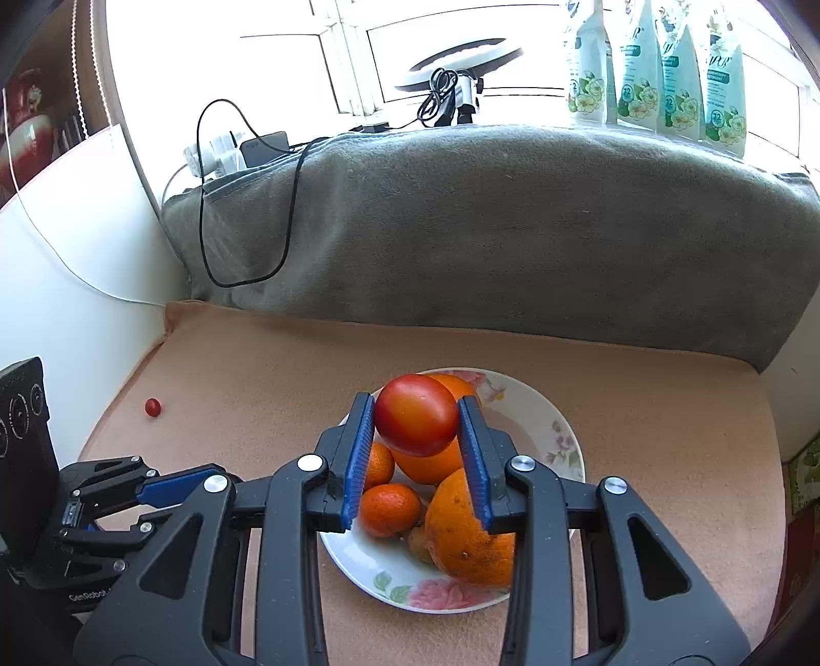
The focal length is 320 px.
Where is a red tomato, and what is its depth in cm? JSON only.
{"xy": [416, 412], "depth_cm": 10.9}
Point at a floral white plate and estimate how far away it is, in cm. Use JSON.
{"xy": [383, 567], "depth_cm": 15.2}
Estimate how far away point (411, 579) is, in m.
0.144
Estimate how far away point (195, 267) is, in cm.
42.8
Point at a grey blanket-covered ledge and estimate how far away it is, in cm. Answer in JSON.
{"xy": [579, 234], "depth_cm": 19.0}
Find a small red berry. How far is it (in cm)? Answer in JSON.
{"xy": [152, 406], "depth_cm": 30.4}
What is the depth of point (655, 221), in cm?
15.8
